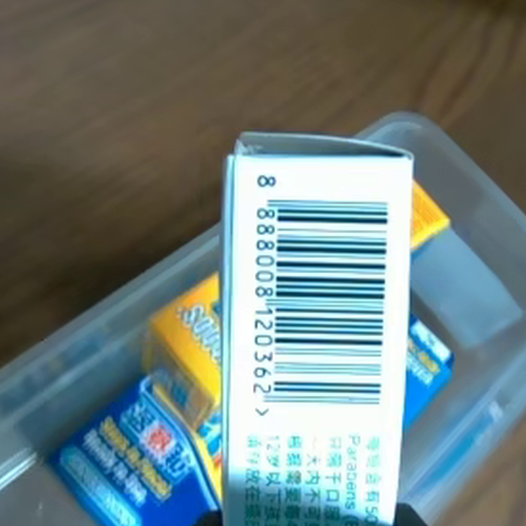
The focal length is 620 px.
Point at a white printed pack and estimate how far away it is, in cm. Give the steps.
Pixel: (319, 187)
Edges: (223, 396), (402, 400)
Size in the image = √((402 − 223)² + (400 − 396)²) = 179 px
True size ≈ 2.3 cm
Distance from the camera = focal length × true size ÷ size in the image = 620 × 2.3 ÷ 179 = 8.0 cm
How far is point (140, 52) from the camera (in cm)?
38.1
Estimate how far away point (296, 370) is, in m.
0.080
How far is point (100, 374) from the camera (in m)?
0.241
